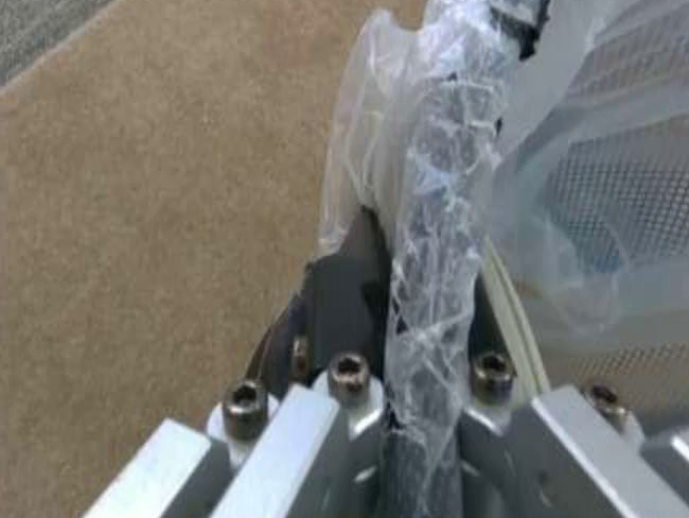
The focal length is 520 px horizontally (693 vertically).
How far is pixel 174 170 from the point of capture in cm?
48.1

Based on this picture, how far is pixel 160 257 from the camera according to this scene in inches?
17.70

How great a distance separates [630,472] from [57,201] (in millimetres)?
474

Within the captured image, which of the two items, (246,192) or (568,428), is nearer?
(568,428)

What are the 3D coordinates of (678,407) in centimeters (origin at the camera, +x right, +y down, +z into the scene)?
(14.6, 4.8, 22.5)

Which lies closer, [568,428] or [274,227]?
[568,428]

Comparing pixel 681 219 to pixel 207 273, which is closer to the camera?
pixel 681 219

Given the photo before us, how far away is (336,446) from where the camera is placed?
0.291ft

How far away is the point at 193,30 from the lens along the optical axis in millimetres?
545

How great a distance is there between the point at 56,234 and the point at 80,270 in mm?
33

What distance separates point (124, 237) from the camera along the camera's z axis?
44.8 centimetres

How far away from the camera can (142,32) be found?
52.8 cm

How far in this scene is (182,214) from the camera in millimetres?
468

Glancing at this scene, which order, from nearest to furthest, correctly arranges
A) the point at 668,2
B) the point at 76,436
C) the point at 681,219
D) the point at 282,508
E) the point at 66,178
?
the point at 282,508 < the point at 668,2 < the point at 681,219 < the point at 76,436 < the point at 66,178

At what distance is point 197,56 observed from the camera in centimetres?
53.3

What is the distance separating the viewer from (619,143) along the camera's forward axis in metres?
0.205

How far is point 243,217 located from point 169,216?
0.066 metres

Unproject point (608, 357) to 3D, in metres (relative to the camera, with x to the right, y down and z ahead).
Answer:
(0.125, 0.035, 0.243)

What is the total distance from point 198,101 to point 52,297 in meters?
0.196

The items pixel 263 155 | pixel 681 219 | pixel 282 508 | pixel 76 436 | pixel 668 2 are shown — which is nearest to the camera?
pixel 282 508

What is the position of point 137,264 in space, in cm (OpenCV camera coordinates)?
(-17.7, 0.4, 44.2)

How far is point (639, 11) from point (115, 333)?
39.1 cm
